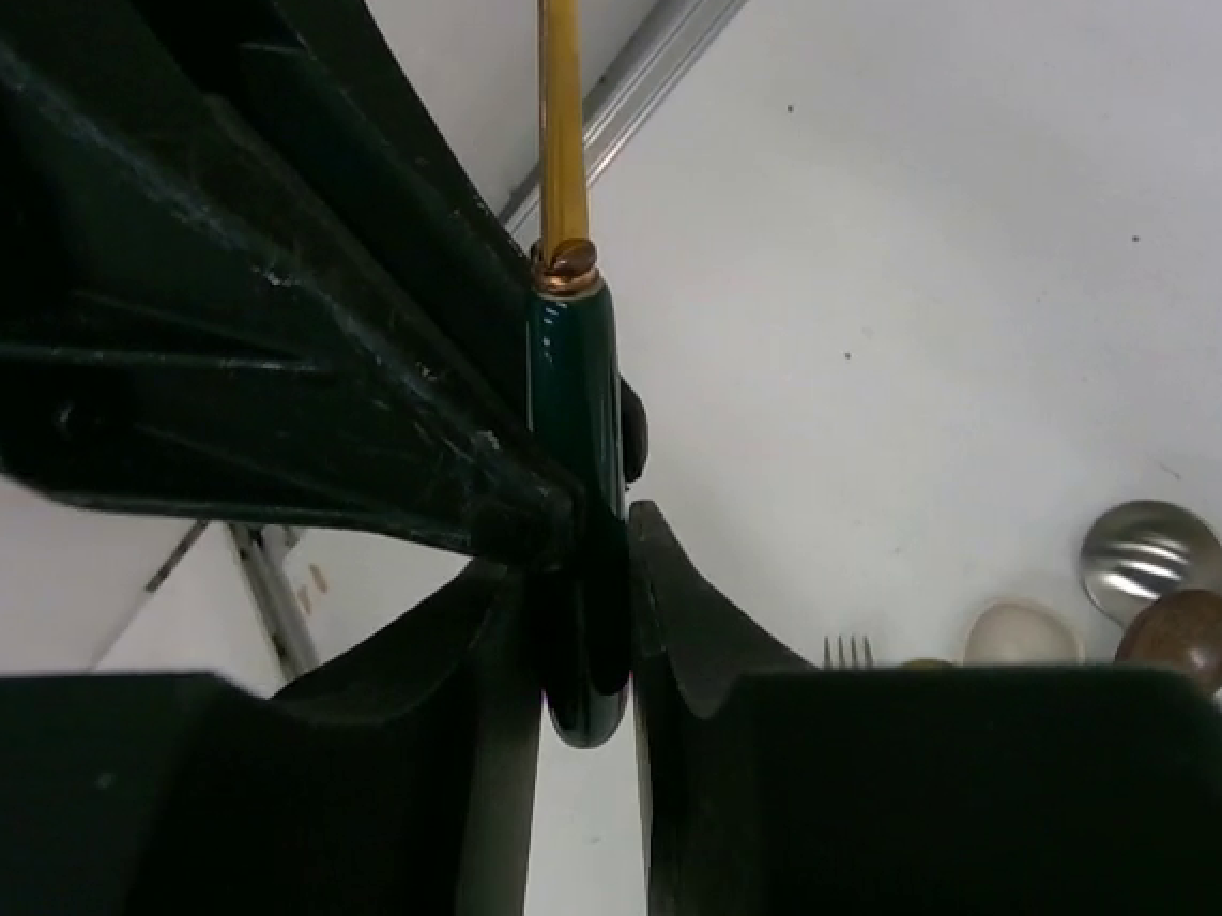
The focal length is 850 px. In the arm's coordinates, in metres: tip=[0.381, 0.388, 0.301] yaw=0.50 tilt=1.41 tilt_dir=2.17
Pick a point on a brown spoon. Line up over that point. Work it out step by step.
Brown spoon: pixel (1188, 634)
Where the gripper would land: (590, 519)
Gap right in the picture ≈ 0.090 m
Gap up in the picture ≈ 0.017 m (measured in the arm's xy plane; from this camera angle, the point appears below the landing spot)
Picture right, in the arm's axes = (cos(yaw), sin(yaw)) = (cos(0.50), sin(0.50)) = (0.878, 0.479)
Picture up, in the arm's axes = (-sin(yaw), cos(yaw)) = (-0.479, 0.878)
Move = gap right × picture right + gap up × picture up = 0.090 × (0.878, 0.479) + 0.017 × (-0.479, 0.878) = (0.071, 0.058) m
Target = tip + move = (0.381, 0.388) + (0.071, 0.058) = (0.452, 0.446) m
Length of the move = √(0.071² + 0.058²) = 0.092 m
Lined up already (within 0.02 m)? 0.092 ≥ 0.02, so no
